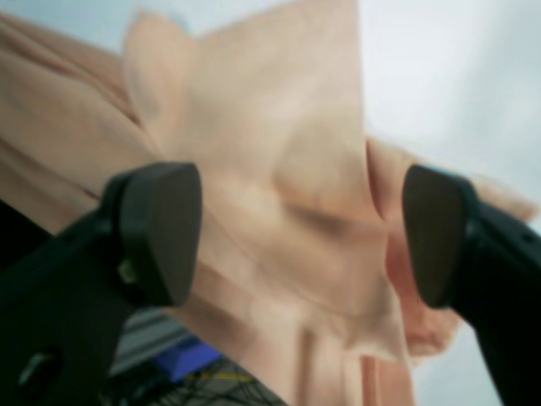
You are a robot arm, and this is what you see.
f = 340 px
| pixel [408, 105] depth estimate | 184 mm |
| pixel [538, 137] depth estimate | 157 mm |
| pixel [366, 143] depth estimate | 187 mm |
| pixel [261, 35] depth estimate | 226 mm |
